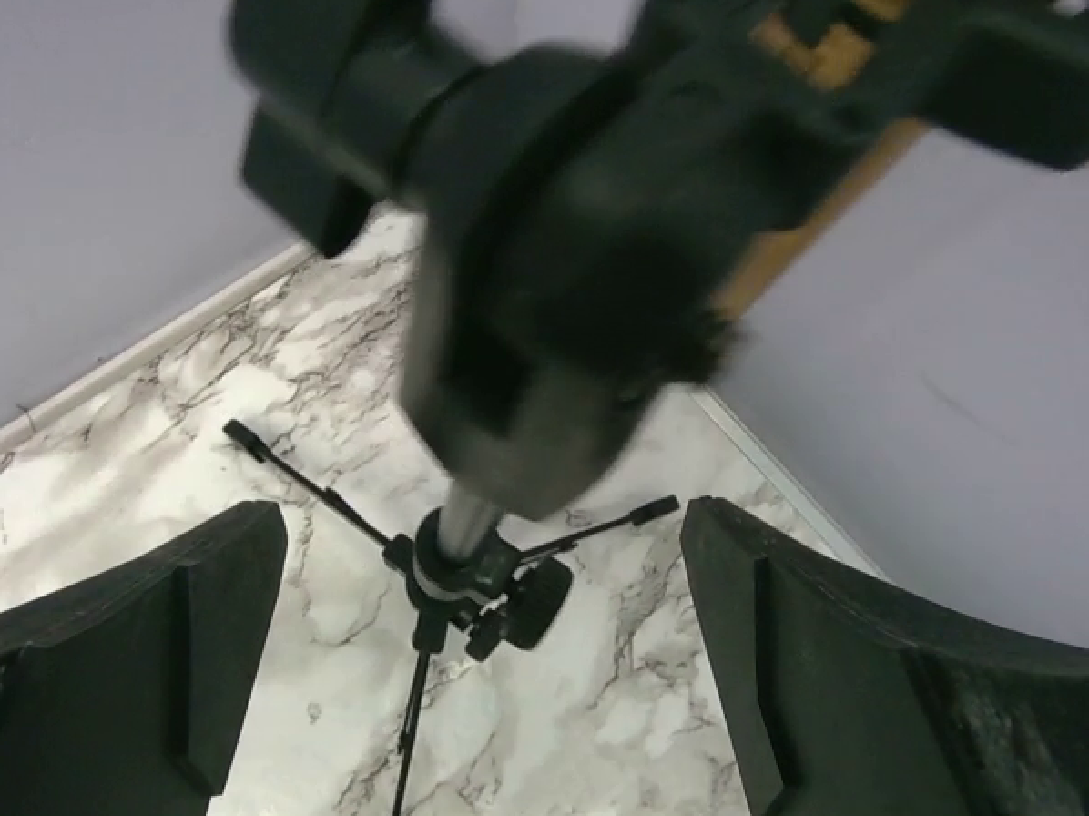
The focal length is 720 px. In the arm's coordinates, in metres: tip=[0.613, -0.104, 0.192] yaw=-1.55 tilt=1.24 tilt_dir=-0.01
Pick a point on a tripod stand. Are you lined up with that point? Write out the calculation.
Tripod stand: pixel (461, 576)
Going straight down, the gripper lands at: (482, 519)
Offset right in the picture ~ -0.003 m
Offset up in the picture ~ -0.010 m
Picture right, in the arm's axes = (cos(yaw), sin(yaw)) = (cos(-1.55), sin(-1.55)) = (0.021, -1.000)
Picture up, in the arm's axes = (-sin(yaw), cos(yaw)) = (1.000, 0.021)
Move = offset right * picture right + offset up * picture up = -0.003 * (0.021, -1.000) + (-0.010) * (1.000, 0.021) = (-0.010, 0.003) m
Goal = tip + move = (0.613, -0.104) + (-0.010, 0.003) = (0.603, -0.101) m
Length of the move = sqrt((-0.010)**2 + 0.003**2) = 0.010 m
Lined up (within 0.02 m)? 0.010 < 0.02, so yes
